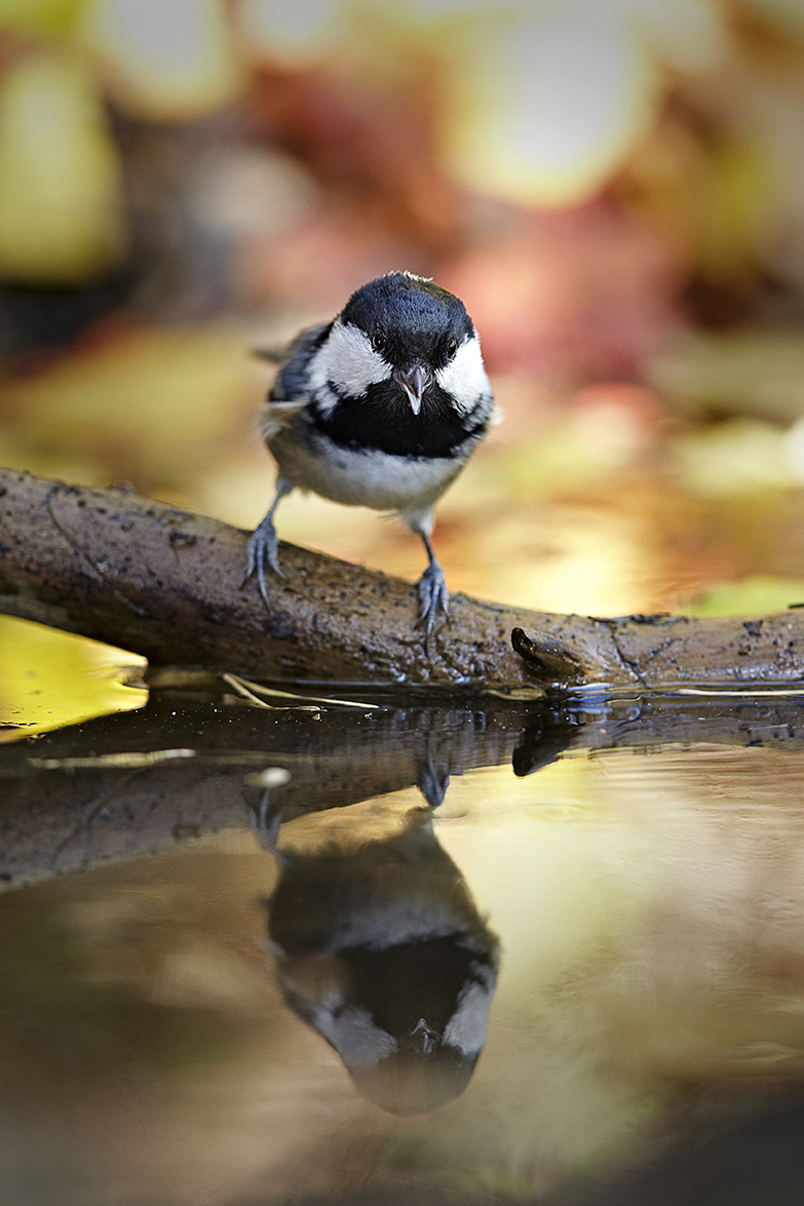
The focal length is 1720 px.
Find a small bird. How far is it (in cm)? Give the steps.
Pixel: (377, 414)
Edge pixels: (265, 598), (420, 276)
Span in the image = sqrt((420 - 265)^2 + (598 - 276)^2) = 357 px
Actual span: about 7.3 cm
Depth = focal length * actual span / span in the image = 1720 * 7.3 / 357 = 35.2 cm
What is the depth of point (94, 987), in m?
0.254
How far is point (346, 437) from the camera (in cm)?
35.2
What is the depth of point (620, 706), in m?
0.359
